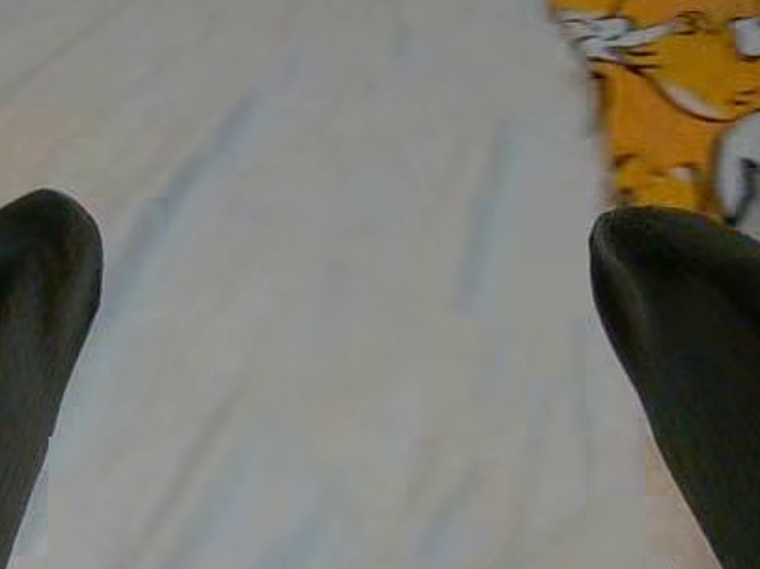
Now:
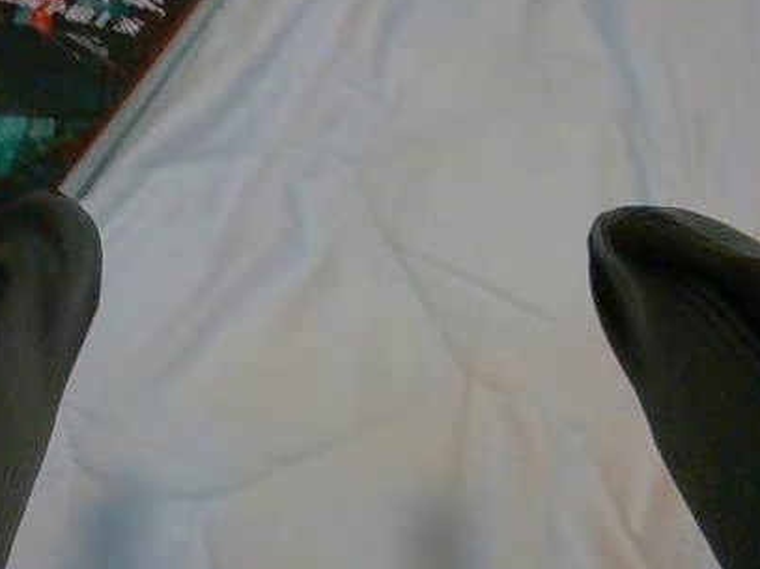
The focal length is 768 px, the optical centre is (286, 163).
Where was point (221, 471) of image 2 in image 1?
out of view
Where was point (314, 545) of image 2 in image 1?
out of view
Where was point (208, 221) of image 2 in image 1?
out of view
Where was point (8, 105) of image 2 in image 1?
out of view
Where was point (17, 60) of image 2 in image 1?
out of view
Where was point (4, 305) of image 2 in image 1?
on the gripper
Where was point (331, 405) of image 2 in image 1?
out of view
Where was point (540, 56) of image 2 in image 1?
out of view
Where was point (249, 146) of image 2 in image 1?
out of view
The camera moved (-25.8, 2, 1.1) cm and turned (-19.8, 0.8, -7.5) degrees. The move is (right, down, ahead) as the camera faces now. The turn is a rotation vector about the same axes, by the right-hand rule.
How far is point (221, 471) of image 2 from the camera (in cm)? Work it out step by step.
In image 1: out of view, so can't triangulate
Depth by eye ≈ 20.5 cm
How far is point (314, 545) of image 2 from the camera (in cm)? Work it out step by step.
In image 1: out of view, so can't triangulate
Depth by eye ≈ 19.8 cm
